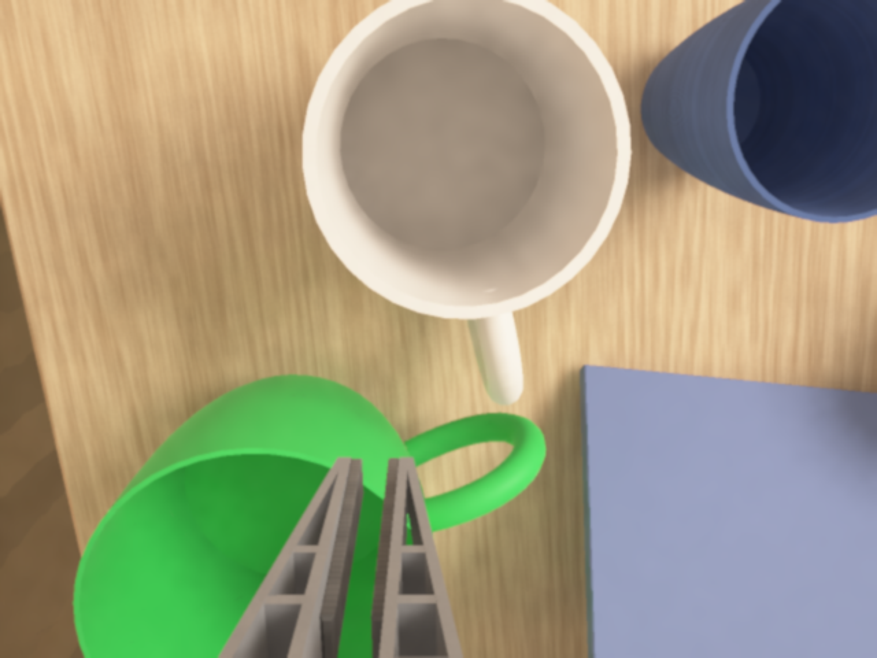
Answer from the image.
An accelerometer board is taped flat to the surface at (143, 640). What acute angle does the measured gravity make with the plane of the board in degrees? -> Roughly 2°.
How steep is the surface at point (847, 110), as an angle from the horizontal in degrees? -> Roughly 84°.
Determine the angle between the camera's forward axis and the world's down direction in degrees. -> Roughly 16°.
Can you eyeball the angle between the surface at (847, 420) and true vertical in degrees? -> Roughly 50°.
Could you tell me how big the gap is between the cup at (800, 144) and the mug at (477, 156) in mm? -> Roughly 22 mm.
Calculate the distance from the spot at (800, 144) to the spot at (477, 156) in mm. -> Roughly 101 mm.
